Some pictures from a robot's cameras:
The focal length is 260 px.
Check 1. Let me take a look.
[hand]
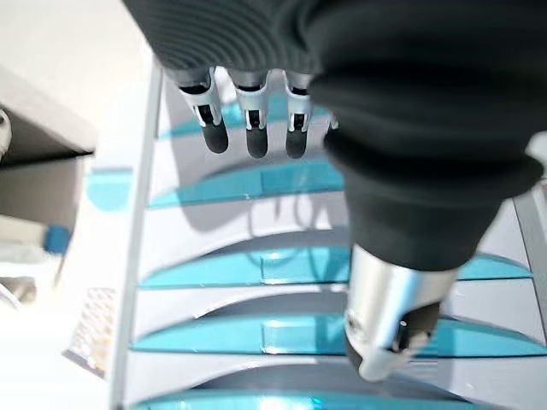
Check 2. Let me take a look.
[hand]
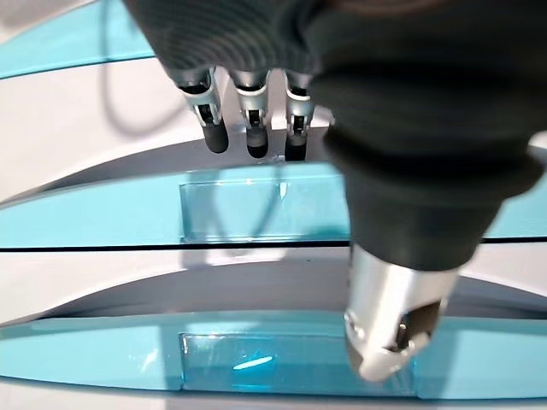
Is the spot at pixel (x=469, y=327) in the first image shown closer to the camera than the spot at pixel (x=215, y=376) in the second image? no
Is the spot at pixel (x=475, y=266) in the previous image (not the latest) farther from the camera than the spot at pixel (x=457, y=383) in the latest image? yes
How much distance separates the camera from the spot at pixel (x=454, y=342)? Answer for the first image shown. approximately 23.6cm
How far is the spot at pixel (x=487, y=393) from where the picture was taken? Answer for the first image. approximately 22.1cm
